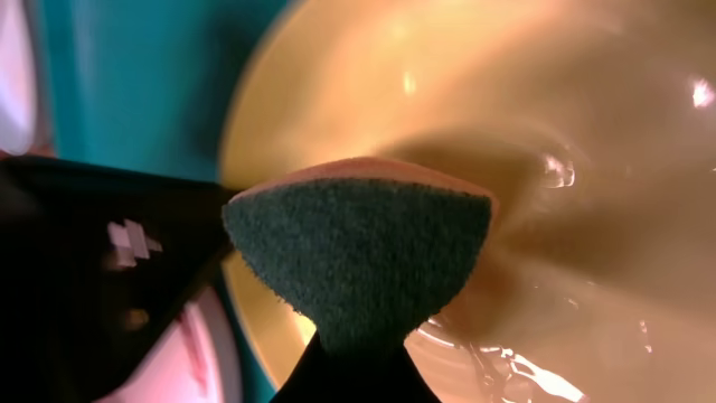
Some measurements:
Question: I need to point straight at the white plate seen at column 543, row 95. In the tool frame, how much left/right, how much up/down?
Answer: Right 5.0 cm and up 5.6 cm.

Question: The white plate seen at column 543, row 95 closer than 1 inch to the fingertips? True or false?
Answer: False.

